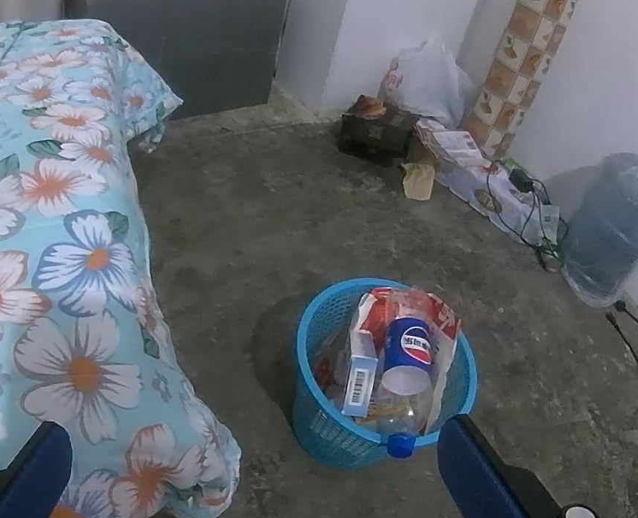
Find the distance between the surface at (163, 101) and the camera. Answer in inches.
Somewhere near 26.4 inches.
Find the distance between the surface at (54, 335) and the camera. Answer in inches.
Somewhere near 7.6 inches.
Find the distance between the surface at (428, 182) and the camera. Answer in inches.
Somewhere near 49.8 inches.
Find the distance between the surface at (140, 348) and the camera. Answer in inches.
Somewhere near 8.5 inches.
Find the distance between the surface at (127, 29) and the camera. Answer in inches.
Somewhere near 37.1 inches.
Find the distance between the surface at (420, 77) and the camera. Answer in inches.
Somewhere near 54.4 inches.
